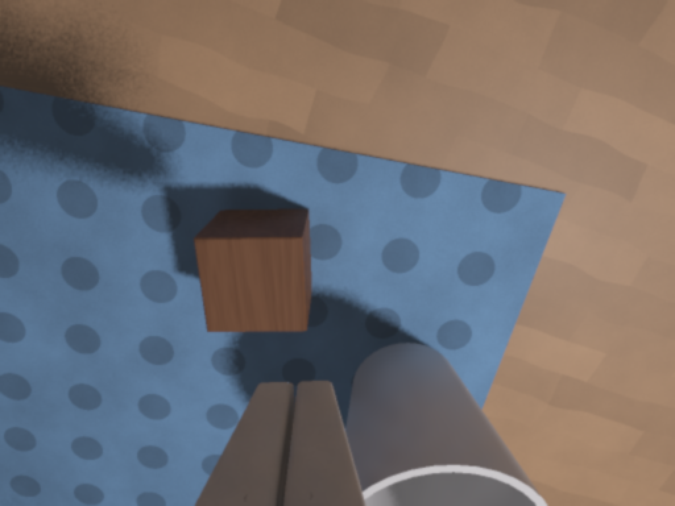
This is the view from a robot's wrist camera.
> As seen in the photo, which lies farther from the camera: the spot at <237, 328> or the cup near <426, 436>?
The spot at <237, 328> is deeper.
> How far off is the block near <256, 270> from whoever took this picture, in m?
Somewhere near 0.161 m.
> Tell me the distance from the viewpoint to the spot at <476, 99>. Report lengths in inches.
Looks like 7.0 in.
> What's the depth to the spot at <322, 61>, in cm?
Somewhere near 17.4 cm.
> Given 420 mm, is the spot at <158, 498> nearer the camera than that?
Yes.
